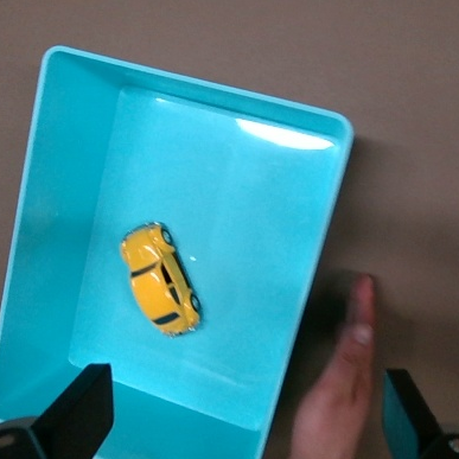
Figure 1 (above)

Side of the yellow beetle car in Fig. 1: left.
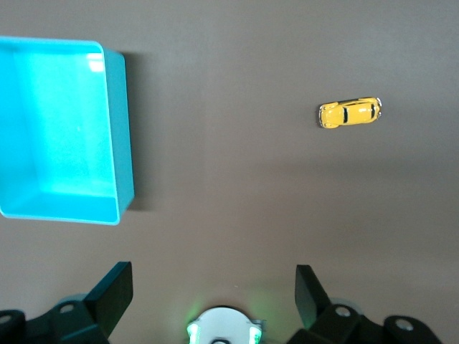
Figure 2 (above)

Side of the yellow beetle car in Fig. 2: right.
